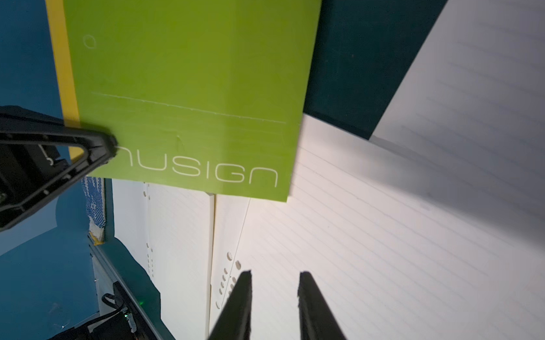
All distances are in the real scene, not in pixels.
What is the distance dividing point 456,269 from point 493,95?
77 mm

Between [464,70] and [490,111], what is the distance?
0.78 inches

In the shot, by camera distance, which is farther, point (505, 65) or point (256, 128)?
point (256, 128)

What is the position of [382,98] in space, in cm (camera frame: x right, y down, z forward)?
(5.9, -3.6, 11.7)

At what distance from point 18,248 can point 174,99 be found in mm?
730

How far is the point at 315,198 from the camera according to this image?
15.1 cm

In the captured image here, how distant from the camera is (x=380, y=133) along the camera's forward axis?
121 mm

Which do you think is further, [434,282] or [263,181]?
[263,181]

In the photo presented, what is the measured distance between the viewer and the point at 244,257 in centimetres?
20.8

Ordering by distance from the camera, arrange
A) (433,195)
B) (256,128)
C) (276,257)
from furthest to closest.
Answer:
1. (276,257)
2. (256,128)
3. (433,195)

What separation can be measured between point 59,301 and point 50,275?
98 millimetres

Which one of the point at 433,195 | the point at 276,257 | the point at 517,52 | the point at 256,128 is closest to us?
the point at 517,52

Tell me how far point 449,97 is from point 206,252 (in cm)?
24.1

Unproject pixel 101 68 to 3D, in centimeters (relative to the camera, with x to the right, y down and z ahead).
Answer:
(-10.3, -5.6, 12.8)

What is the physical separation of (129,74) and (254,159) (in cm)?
9.1

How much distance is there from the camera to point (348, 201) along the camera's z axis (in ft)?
0.45

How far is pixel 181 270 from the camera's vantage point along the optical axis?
291 mm

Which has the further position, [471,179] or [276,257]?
[276,257]

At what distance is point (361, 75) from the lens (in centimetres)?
12.2

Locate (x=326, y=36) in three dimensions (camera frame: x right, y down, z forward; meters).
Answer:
(0.032, -0.074, 0.129)

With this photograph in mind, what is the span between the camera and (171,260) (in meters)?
0.30

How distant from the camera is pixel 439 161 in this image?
0.11 meters

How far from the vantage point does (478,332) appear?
0.11 metres
